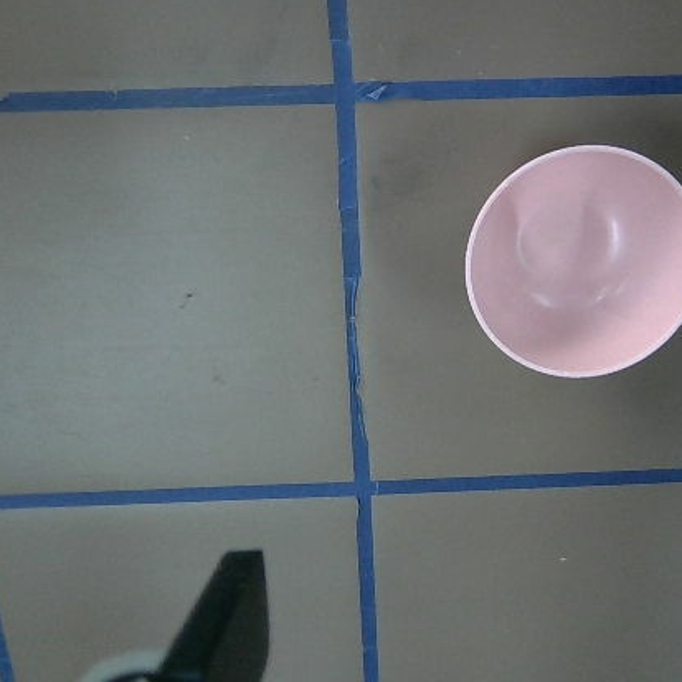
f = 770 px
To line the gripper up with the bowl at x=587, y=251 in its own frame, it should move 7 centimetres to the right and 5 centimetres up.
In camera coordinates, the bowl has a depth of 43 centimetres.
